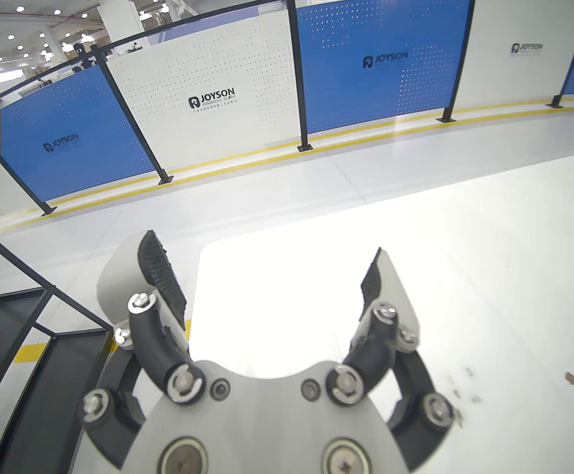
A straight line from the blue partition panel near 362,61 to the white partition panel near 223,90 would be 1155 mm long.
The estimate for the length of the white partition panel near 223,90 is 1373 mm.
